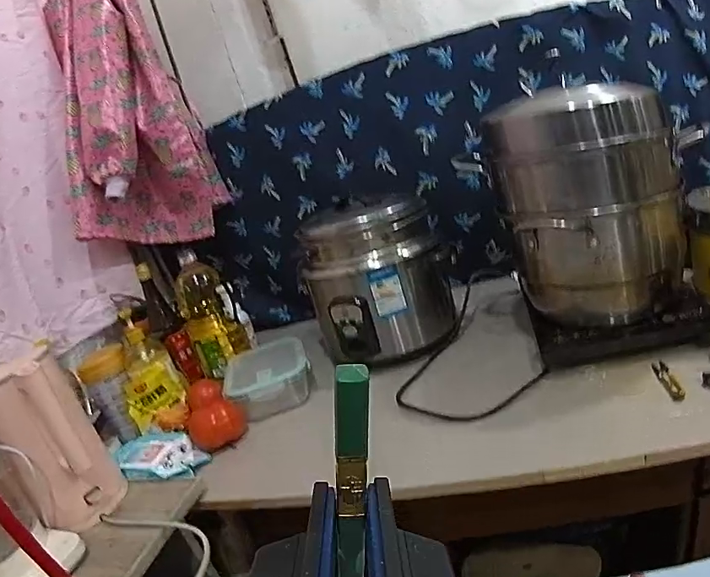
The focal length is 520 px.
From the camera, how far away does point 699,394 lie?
536 mm

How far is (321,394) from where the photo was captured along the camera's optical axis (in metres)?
0.869

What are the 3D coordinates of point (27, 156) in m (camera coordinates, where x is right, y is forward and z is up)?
(-0.690, 0.937, 0.308)

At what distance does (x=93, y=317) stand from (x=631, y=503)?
108.1 centimetres

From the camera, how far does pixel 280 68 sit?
1.143 meters

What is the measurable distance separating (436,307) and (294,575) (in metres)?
0.814

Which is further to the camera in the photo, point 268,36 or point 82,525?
point 268,36

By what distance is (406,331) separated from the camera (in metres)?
0.857

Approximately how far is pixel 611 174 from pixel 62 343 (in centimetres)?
102.7

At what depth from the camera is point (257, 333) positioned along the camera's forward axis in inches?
50.45

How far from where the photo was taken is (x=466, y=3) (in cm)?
100.5

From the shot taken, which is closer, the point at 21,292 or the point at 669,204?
the point at 669,204

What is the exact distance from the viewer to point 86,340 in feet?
3.355

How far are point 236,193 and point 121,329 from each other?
15.63 inches

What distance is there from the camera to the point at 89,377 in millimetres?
861

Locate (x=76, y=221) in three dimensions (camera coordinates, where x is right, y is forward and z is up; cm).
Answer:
(-56.0, 95.2, 15.3)

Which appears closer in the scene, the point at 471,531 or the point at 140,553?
the point at 140,553

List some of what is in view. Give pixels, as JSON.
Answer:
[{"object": "green chopstick", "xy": [352, 428]}]
